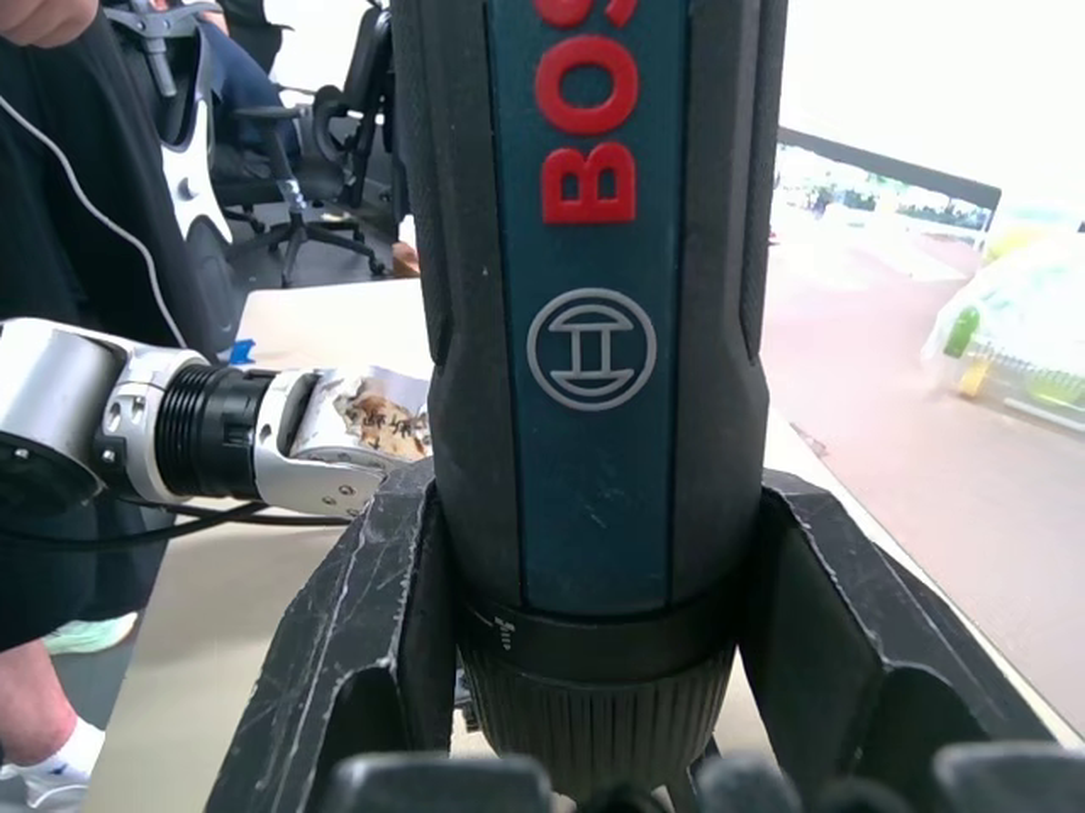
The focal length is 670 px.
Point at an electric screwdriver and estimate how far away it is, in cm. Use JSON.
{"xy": [589, 139], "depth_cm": 5.7}
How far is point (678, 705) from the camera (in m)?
0.078
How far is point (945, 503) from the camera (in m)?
0.382
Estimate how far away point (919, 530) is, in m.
0.362
